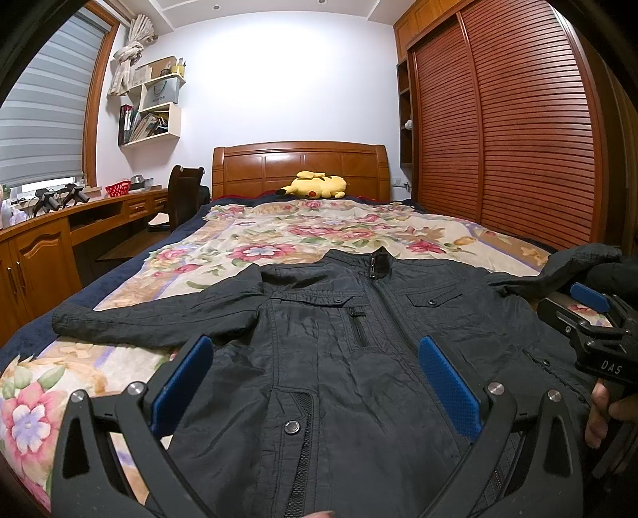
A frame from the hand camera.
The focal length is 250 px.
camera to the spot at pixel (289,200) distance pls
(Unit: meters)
Measured from the camera, the spot at pixel (289,200) is 1.659m away.
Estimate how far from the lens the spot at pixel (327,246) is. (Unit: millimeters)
The spot at pixel (327,246) has a depth from the camera of 795mm.
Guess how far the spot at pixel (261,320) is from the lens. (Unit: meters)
The distance from the camera to the spot at pixel (261,320) is 0.345m.
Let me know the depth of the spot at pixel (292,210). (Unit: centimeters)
Along the camera's viewing axis, the spot at pixel (292,210) is 153.2cm out.
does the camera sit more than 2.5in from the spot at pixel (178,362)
Yes
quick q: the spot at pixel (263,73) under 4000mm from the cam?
Yes
